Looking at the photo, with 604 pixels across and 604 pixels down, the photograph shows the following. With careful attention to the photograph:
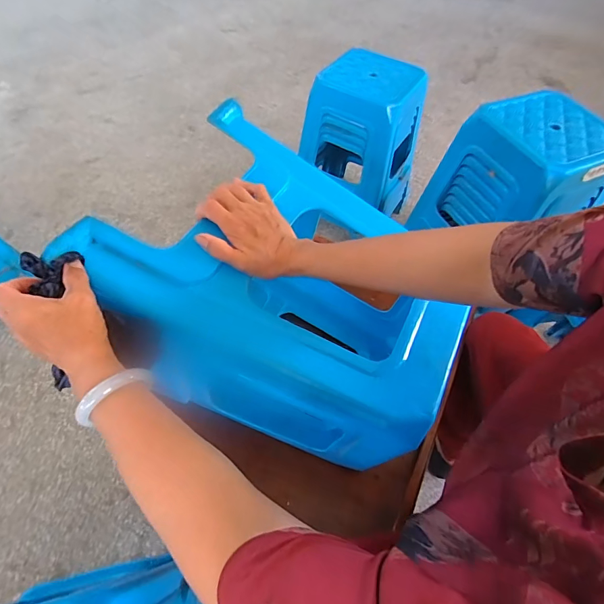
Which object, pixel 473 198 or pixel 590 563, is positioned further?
pixel 473 198

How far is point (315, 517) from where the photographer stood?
61.3cm

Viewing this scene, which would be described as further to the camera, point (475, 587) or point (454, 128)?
point (454, 128)

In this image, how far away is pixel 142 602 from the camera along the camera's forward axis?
54.2cm

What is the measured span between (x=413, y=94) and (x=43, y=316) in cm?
115.0

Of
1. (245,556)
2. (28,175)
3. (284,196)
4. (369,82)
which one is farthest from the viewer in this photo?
(28,175)

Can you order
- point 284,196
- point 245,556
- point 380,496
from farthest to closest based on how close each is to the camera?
point 380,496 → point 284,196 → point 245,556

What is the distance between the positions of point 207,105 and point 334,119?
4.140ft

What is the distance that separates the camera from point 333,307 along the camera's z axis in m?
0.804

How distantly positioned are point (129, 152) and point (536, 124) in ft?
5.224

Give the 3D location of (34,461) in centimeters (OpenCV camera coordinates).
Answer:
(-71.3, 42.4, 101.6)

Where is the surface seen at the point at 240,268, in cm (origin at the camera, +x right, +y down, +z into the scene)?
(-7.2, -3.9, 44.6)

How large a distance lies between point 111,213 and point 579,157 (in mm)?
1612

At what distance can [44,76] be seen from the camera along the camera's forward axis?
6.473ft

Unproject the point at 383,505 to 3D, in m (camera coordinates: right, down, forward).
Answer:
(0.132, 0.330, 0.617)

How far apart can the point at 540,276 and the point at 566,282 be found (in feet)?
0.068

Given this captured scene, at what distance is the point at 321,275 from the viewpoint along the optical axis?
0.451 metres

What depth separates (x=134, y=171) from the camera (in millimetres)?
1680

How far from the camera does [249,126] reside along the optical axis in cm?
56.4

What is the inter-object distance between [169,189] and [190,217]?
0.702 feet

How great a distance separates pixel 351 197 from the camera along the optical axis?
565 millimetres

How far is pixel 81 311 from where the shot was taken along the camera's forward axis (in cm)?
36.4
